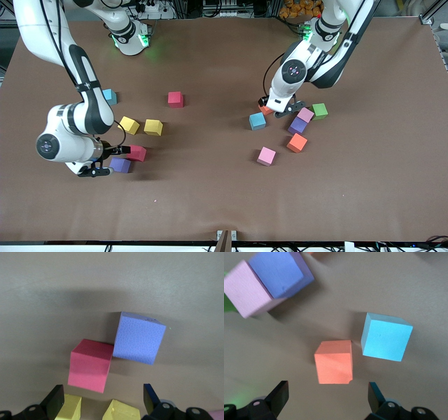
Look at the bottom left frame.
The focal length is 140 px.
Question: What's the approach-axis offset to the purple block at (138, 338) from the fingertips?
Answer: ~0.024 m

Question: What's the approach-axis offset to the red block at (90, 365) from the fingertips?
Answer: ~0.040 m

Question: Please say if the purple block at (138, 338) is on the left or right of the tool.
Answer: right

